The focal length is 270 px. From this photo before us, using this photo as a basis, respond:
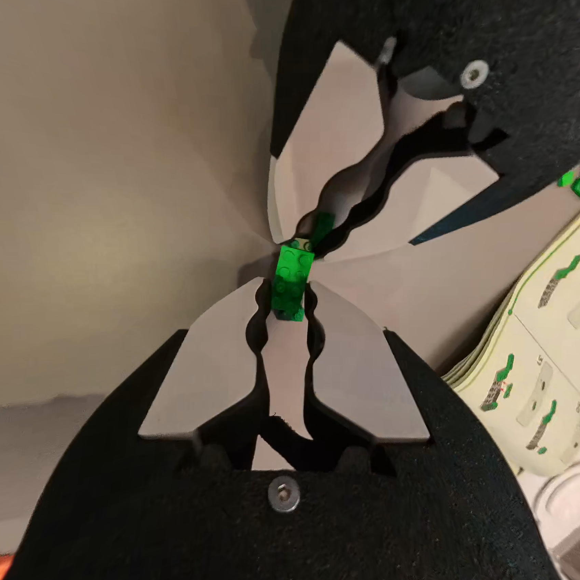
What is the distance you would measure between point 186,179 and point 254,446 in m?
0.18

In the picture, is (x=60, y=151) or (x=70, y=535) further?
(x=60, y=151)

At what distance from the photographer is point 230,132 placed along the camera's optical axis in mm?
144

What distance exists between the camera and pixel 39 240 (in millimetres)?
137

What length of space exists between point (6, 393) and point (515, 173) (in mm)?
261

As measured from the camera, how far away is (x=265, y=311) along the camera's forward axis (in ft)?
0.39

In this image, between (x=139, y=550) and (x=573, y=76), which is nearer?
(x=139, y=550)

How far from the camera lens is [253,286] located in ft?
0.39

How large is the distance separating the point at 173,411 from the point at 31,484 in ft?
0.65

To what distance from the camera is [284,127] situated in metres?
0.10

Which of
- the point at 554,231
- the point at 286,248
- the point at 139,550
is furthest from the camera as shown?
the point at 554,231

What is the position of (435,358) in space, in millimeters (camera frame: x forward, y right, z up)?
(212, 113, -53)

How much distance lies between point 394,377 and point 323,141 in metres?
0.08

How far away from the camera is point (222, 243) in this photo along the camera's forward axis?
157 mm

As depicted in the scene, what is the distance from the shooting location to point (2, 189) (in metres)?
0.13

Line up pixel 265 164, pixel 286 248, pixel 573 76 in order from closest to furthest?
pixel 573 76 → pixel 286 248 → pixel 265 164

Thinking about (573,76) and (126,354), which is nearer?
(573,76)

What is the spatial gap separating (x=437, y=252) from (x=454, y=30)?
0.14 meters

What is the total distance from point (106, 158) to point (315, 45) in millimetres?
111

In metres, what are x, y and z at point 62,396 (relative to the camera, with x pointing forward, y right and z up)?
(0.159, -0.135, -0.063)

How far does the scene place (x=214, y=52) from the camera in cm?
13.4

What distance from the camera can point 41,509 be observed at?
0.157ft

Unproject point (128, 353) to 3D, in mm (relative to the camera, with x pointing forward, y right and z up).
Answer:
(161, -96, -38)
